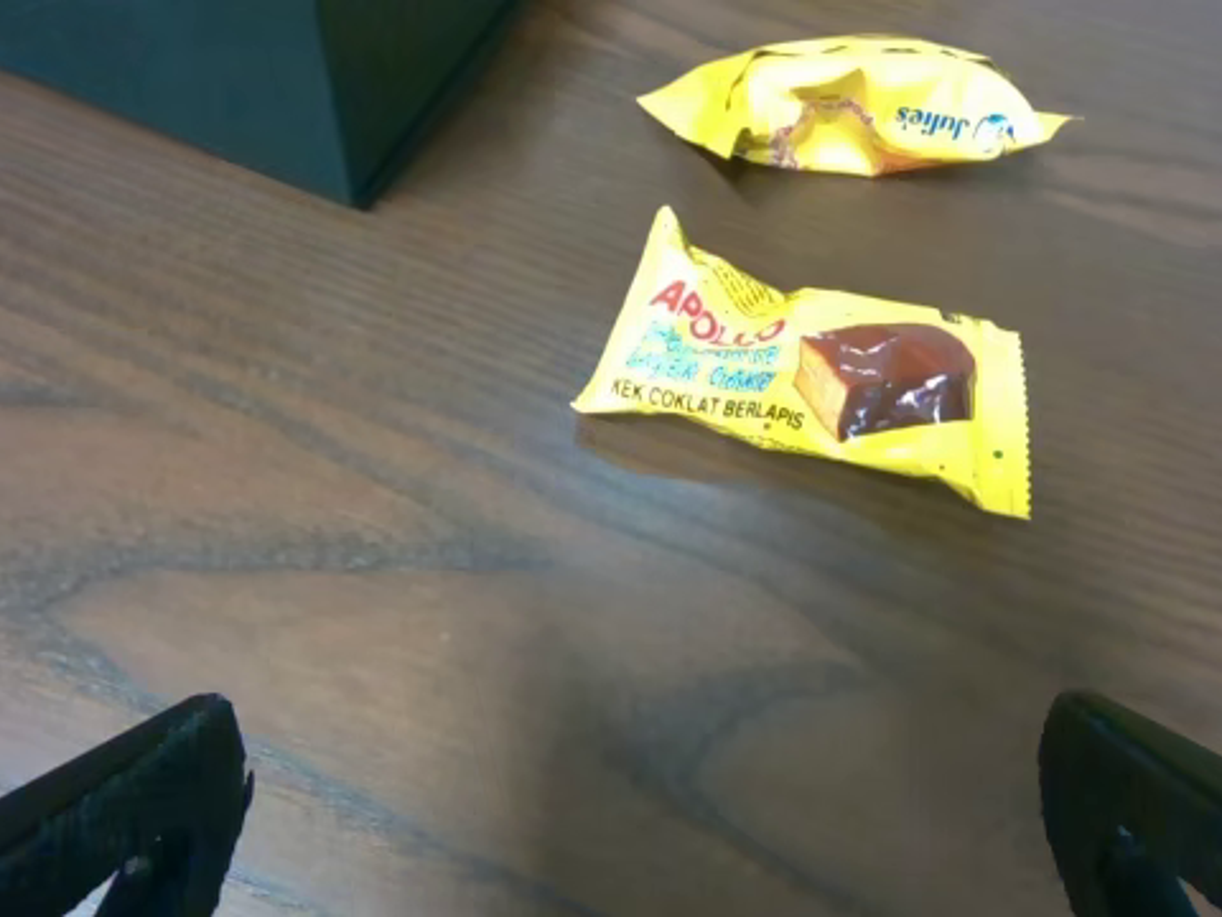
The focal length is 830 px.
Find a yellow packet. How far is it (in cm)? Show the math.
Pixel: (859, 380)
Edge pixels: (623, 309), (1023, 406)
Span in pixels = sqrt((1023 - 623)^2 + (406 - 309)^2) = 412 px
Real span ≈ 10.2 cm
Depth = focal length * real span / span in pixels = 830 * 10.2 / 412 = 20.5 cm
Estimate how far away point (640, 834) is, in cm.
16.5
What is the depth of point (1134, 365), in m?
0.24
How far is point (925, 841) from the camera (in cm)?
17.2
